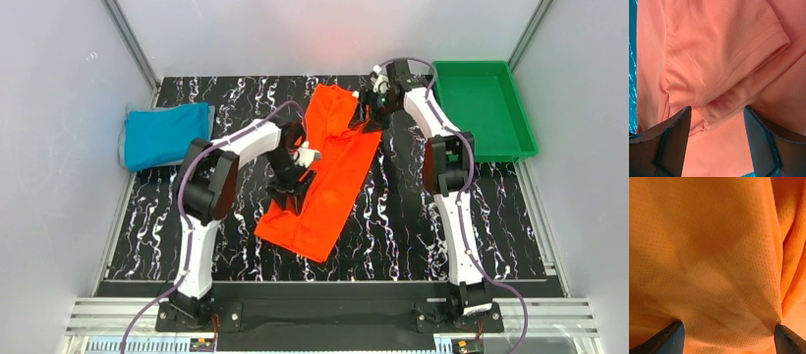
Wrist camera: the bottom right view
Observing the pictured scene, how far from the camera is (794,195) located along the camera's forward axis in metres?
0.111

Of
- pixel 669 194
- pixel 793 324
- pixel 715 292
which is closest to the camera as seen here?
pixel 669 194

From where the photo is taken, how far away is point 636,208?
0.090 meters

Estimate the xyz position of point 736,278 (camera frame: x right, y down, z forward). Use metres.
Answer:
(0.009, 0.006, 0.122)

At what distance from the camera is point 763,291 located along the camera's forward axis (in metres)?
0.128

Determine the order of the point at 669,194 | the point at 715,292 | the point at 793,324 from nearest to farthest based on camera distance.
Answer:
the point at 669,194 → the point at 715,292 → the point at 793,324

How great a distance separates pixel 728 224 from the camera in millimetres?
102

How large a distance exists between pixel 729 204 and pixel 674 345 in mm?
69

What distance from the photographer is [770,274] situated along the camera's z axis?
120 mm

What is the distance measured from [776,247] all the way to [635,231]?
0.058 m

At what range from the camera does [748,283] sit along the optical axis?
0.124m

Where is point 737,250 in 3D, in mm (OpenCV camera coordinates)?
(8, -6, 110)

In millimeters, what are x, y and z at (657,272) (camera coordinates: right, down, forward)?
(-24, 3, 111)

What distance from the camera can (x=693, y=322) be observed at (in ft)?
0.451

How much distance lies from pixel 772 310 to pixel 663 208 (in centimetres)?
7.8

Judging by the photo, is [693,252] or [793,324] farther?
[793,324]

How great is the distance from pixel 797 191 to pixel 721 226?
35 mm

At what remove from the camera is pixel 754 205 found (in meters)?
0.096

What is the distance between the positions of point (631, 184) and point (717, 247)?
0.130ft

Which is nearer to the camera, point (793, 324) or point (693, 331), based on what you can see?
point (693, 331)

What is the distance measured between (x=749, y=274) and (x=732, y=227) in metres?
0.026

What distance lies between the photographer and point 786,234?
122mm

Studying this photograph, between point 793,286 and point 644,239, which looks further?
point 793,286
